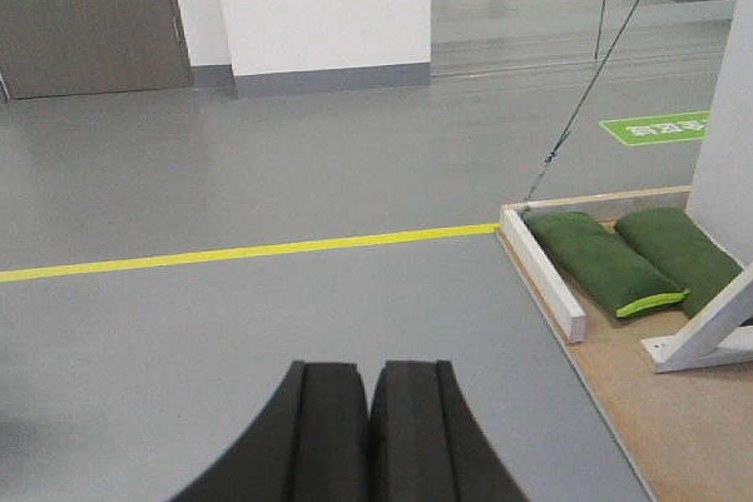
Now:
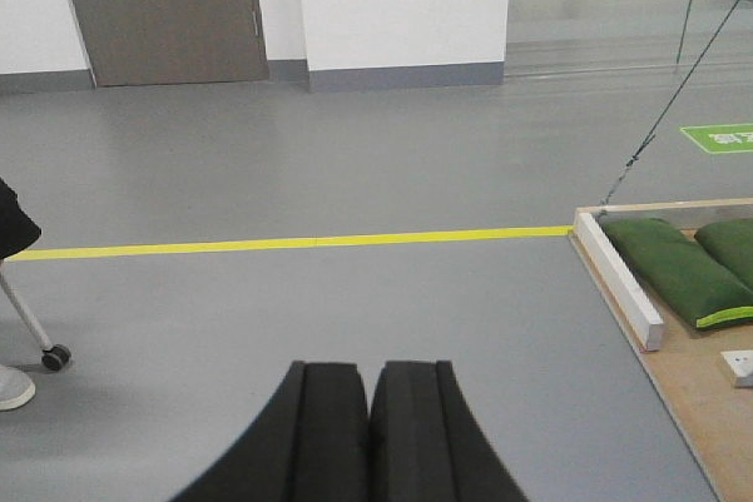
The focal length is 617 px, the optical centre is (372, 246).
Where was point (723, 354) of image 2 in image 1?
[643, 342]
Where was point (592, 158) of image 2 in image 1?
[516, 155]
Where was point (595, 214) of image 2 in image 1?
[519, 211]
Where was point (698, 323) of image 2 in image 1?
[618, 313]
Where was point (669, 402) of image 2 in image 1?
[594, 392]
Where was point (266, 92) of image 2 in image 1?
[191, 99]
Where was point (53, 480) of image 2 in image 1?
out of view
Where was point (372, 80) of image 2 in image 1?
[300, 84]
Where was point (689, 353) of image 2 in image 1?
[611, 342]
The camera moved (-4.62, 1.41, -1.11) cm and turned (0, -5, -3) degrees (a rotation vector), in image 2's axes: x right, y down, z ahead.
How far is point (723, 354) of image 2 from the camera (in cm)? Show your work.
Match in image 1: (643, 342)
Lens distortion: small
With the camera's turn undone = (643, 342) rotated by (0, 5, 3) degrees = (704, 362)
Shift in x = 704 - 723 = -19 px
Pixels from centre = 704 - 372 = 332 px
Depth = (focal length × move right - pixels from centre × move ahead) / shift = (617 × (-4.62) - 332 × (-1.11)) / (-19) = (-2850.54 - (-368.52)) / (-19) = -2482.02 / (-19) = 130.6 cm
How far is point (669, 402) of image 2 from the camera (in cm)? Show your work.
Match in image 1: (594, 392)
Lens distortion: small
With the camera's turn undone = (594, 392) rotated by (0, 5, 3) degrees = (649, 411)
Shift in x = 649 - 669 = -20 px
Pixels from centre = 649 - 372 = 277 px
Depth = (focal length × move right - pixels from centre × move ahead) / shift = (617 × (-4.62) - 277 × (-1.11)) / (-20) = (-2850.54 - (-307.47)) / (-20) = -2543.07 / (-20) = 127.2 cm
